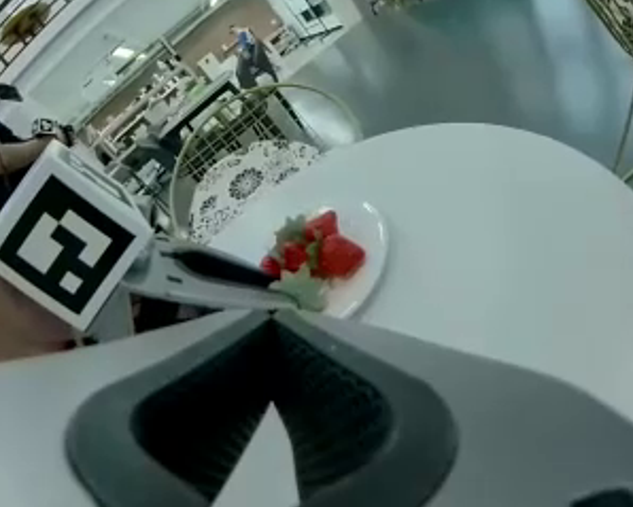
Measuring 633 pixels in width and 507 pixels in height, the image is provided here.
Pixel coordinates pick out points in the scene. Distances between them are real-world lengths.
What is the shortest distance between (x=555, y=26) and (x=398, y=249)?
2.27 meters

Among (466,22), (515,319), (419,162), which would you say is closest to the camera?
(515,319)

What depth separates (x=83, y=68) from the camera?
3.29 m

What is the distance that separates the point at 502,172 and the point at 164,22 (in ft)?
17.08

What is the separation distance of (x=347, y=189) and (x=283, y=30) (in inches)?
216.28

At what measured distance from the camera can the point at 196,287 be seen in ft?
0.65

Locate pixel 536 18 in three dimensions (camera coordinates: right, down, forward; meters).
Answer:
(1.552, -1.451, 1.577)

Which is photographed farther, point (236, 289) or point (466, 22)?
point (466, 22)

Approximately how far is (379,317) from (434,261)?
0.184ft

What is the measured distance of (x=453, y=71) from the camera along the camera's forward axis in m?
1.90

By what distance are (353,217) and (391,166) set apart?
7.8cm

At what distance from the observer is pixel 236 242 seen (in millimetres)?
427

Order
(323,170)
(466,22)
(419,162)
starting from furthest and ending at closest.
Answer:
(466,22)
(323,170)
(419,162)

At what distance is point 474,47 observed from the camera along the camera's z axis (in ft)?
6.16

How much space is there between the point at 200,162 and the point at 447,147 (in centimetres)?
80.1

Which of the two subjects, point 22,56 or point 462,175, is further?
point 22,56

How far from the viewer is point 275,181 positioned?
836mm

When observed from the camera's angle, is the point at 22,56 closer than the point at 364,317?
No

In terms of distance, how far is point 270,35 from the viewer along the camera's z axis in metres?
4.42

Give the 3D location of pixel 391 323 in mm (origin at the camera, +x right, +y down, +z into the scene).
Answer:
(52, 49, 228)

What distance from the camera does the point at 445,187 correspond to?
0.889ft

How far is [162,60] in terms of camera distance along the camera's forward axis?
3761 mm

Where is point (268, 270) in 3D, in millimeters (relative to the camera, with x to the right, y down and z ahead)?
(-39, 15, 269)
